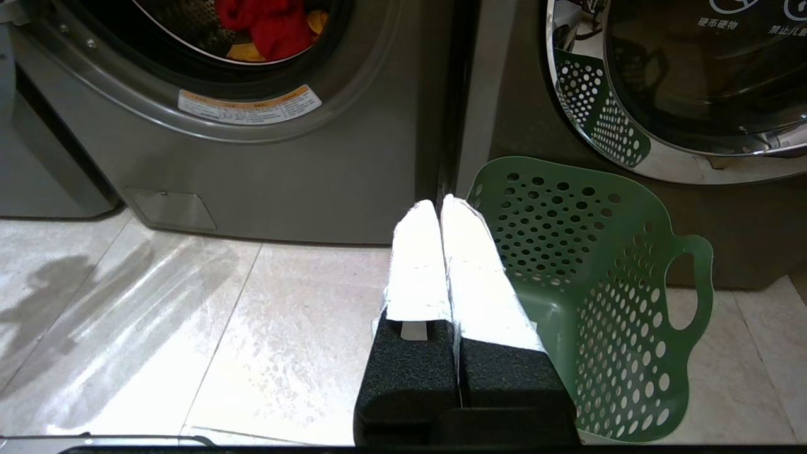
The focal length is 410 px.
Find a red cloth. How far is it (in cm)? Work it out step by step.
Location: (265, 24)
Endpoints: (232, 30), (309, 30)
Apparent span = 309 - 232 = 77 px
Actual span: about 13.8 cm
Depth = focal length * actual span / apparent span = 410 * 13.8 / 77 = 73.5 cm
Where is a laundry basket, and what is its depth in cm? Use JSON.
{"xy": [589, 246], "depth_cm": 69.6}
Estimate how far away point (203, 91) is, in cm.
65.3
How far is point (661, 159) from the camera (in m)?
0.58
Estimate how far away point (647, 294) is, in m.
0.55
